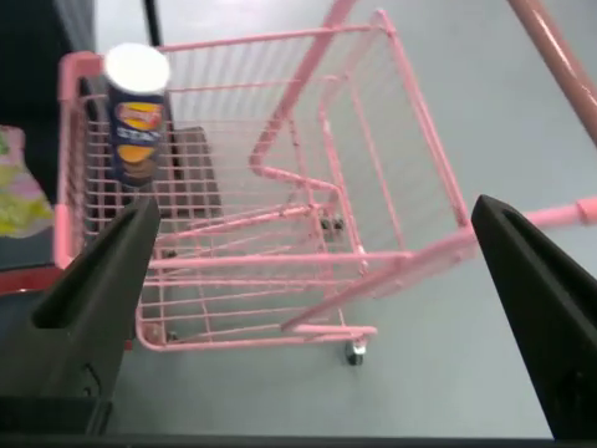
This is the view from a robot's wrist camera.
Quick check: width of the navy can?
A) 13.5cm
B) 1.3cm
C) 2.8cm
D) 6.1cm
D) 6.1cm
What's the z-distance of the navy can from the camera?
A) 74.0cm
B) 123.1cm
C) 44.5cm
C) 44.5cm
